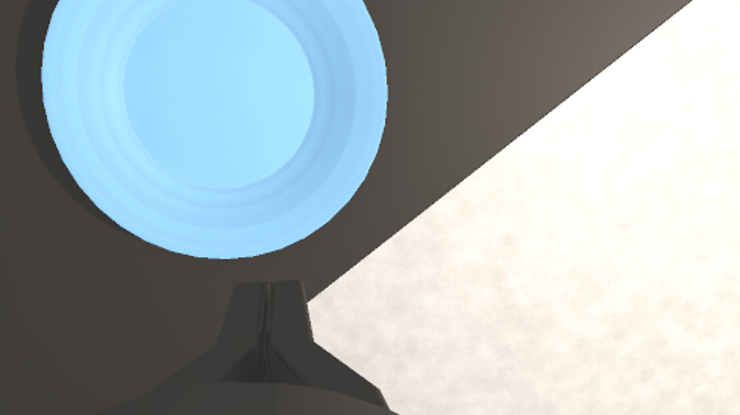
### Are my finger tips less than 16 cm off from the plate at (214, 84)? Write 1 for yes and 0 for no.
0

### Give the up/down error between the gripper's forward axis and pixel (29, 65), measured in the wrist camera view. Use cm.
Up 2.3 cm.

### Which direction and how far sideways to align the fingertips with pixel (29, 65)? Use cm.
Left 20.6 cm.

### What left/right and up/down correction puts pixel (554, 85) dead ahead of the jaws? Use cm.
Right 21.1 cm; up 0.9 cm.

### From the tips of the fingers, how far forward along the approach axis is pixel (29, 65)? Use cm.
Approximately 32.5 cm.

